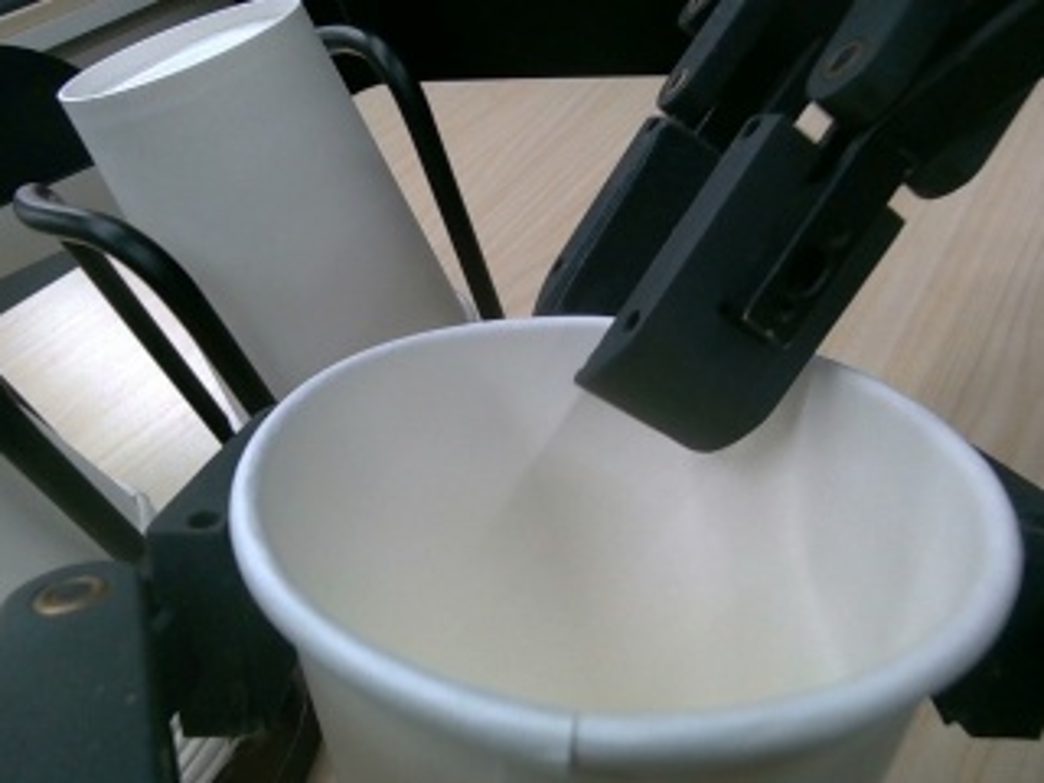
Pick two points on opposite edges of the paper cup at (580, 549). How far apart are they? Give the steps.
True span ≈ 6.7 cm
Edge pixels: (236, 549), (1019, 549)
Span in the image = 1019 − 236 = 783 px
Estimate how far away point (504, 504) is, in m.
0.10
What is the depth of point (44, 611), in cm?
6.2
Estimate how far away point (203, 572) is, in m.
0.07
